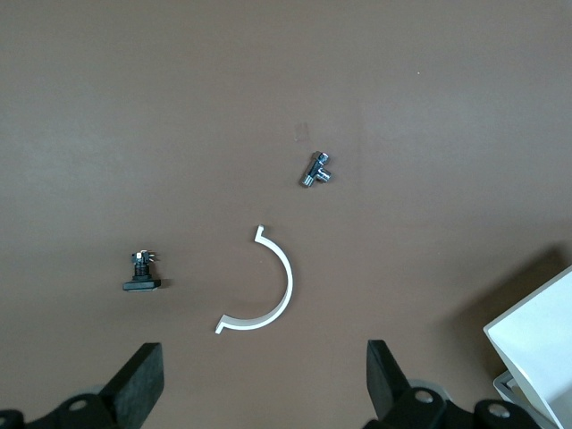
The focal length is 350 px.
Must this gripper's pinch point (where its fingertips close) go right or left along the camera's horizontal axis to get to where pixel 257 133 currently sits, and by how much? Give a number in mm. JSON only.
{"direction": "left", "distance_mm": 40}

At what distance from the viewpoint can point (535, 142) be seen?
23.04 inches

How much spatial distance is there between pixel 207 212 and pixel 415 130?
36.9 cm

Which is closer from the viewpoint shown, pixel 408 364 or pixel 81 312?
pixel 81 312

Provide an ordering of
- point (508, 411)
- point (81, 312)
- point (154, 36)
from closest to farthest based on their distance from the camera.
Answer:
point (508, 411) → point (154, 36) → point (81, 312)

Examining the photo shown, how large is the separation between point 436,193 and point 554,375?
1.181ft

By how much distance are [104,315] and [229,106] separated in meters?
0.41

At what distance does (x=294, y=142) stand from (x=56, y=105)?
381 mm

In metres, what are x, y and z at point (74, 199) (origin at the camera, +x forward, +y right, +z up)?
(0.559, -0.349, 0.030)

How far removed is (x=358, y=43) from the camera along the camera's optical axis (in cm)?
55.4

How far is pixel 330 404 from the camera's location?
62.1 cm

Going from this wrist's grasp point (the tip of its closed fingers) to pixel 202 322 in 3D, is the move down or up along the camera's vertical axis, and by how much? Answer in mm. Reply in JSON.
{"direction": "down", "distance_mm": 116}

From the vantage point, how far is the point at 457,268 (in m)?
0.60

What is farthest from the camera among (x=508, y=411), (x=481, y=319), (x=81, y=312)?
(x=481, y=319)

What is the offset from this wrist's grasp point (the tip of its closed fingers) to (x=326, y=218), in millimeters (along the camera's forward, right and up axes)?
(419, 74, 62)

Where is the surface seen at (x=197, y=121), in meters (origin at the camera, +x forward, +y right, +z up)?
(0.555, -0.146, 0.156)

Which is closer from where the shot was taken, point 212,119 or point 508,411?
point 508,411

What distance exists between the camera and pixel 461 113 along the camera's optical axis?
1.883 ft

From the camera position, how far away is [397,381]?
0.379 ft

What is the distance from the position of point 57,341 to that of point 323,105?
1.956ft

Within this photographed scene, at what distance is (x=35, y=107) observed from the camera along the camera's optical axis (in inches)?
21.29

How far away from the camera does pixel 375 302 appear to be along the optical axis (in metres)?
0.60

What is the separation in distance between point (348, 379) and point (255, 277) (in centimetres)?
25.1

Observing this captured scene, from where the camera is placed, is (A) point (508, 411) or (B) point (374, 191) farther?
(B) point (374, 191)

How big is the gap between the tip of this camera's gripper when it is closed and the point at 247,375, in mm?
496

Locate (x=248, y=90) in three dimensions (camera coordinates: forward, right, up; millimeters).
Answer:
(554, -64, 205)

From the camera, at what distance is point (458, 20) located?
0.56 metres
